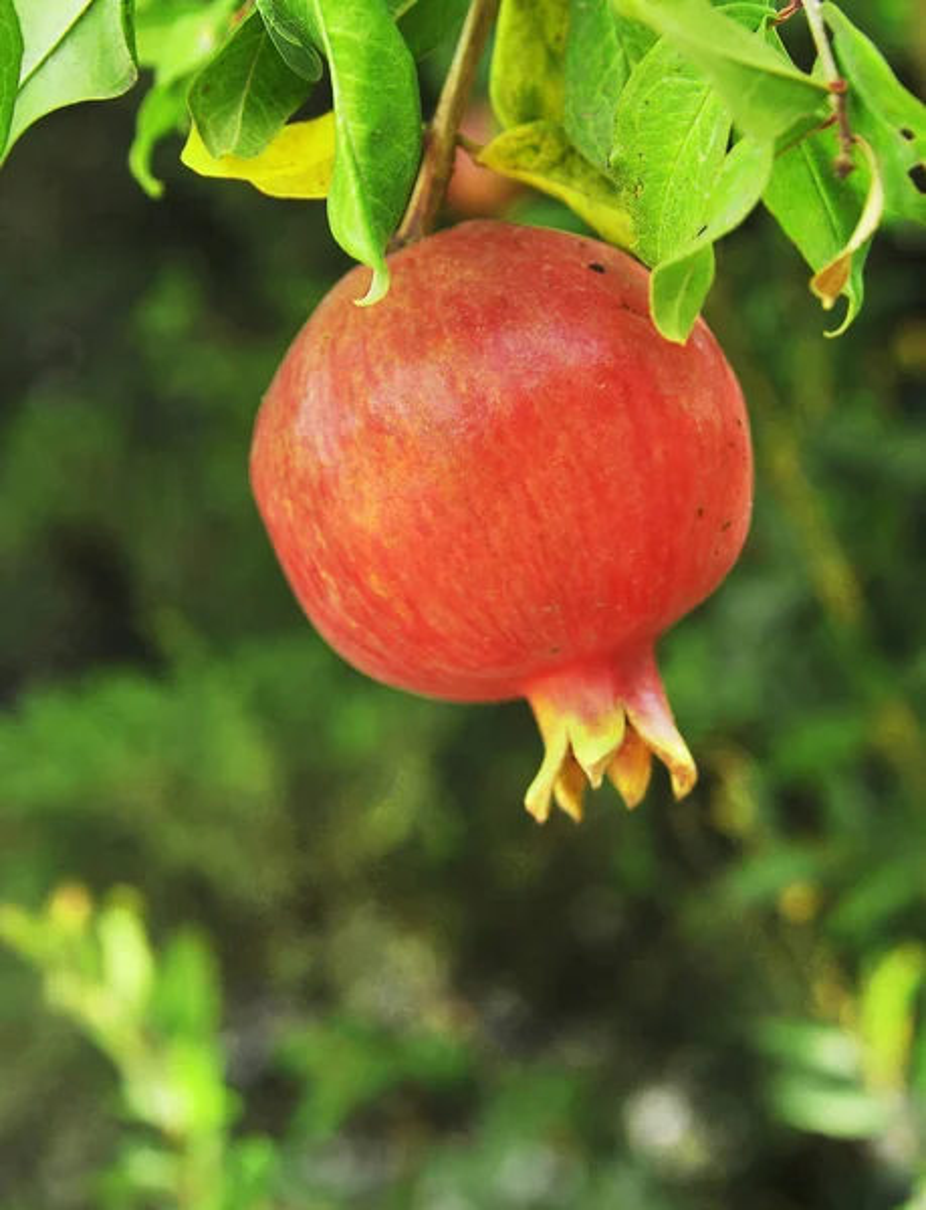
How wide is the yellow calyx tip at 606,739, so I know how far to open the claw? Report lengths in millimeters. about 27 mm
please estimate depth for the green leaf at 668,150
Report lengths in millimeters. about 338 mm
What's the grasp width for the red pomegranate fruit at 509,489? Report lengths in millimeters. about 81 mm
